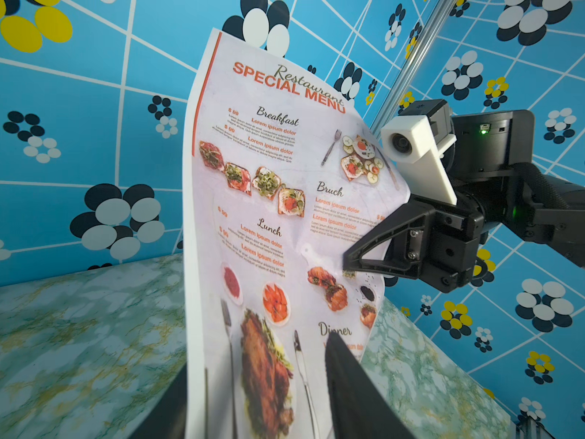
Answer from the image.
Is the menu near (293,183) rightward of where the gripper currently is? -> Yep
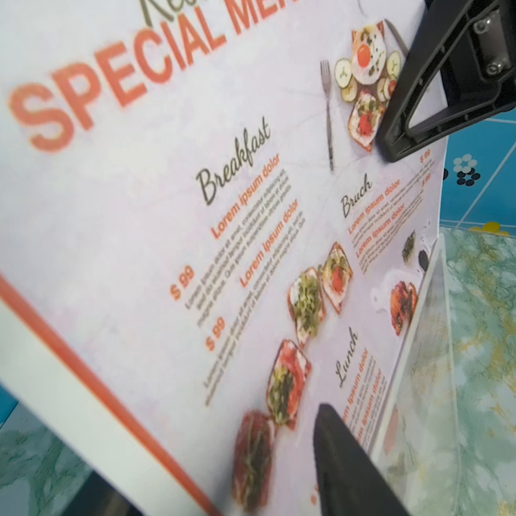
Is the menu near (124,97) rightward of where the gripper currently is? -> Nope
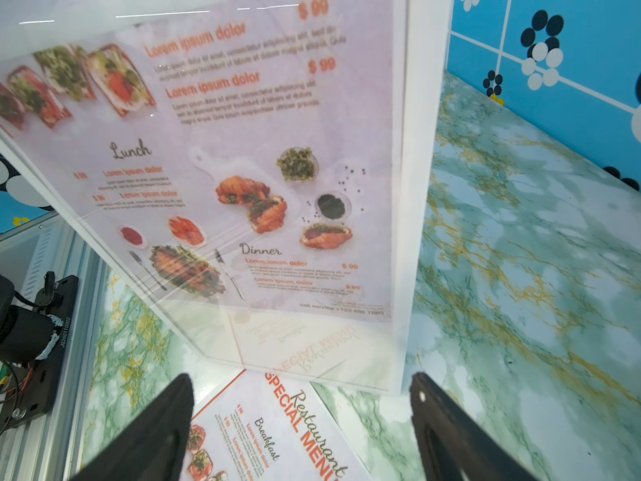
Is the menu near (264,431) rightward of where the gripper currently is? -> Nope
